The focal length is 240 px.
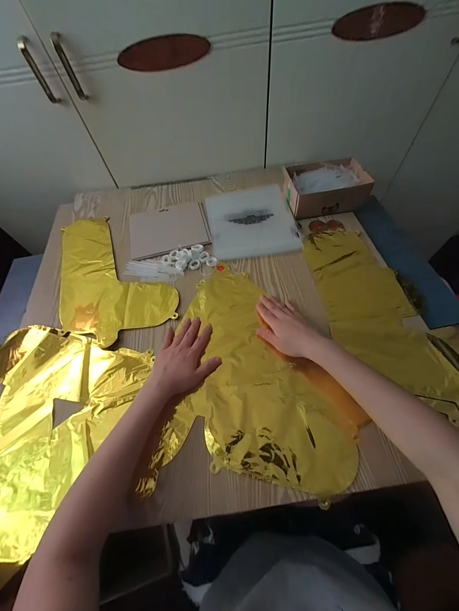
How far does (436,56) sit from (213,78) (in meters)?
0.557

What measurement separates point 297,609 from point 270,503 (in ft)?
0.309

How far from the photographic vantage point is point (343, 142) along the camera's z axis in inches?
32.45

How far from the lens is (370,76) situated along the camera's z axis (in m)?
0.692

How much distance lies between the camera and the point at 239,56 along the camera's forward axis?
52.7cm

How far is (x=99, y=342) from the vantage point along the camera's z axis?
464mm

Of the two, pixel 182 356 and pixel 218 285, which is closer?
pixel 182 356

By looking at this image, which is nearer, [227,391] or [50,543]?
[50,543]

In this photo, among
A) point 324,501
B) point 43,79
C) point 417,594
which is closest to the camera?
point 324,501

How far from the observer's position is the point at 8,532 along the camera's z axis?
33.7cm

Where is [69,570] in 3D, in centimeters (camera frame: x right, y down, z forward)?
(-15.8, 26.3, 23.4)

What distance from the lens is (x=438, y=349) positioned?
0.437 metres

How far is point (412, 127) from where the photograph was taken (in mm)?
709

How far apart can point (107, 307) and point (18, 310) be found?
0.844 ft

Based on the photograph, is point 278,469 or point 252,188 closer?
point 278,469

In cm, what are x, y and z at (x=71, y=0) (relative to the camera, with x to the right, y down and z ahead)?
(-29.1, -56.4, 43.7)

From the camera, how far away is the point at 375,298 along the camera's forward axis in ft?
1.574

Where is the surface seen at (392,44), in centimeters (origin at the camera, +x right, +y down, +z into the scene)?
(43.0, -69.0, 62.5)

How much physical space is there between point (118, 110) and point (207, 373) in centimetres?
66.2

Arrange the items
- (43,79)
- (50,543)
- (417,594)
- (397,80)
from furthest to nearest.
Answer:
(397,80) → (43,79) → (417,594) → (50,543)

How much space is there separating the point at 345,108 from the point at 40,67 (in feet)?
2.744

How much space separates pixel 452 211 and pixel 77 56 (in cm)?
142.2

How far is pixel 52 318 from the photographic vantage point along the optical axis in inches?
20.39
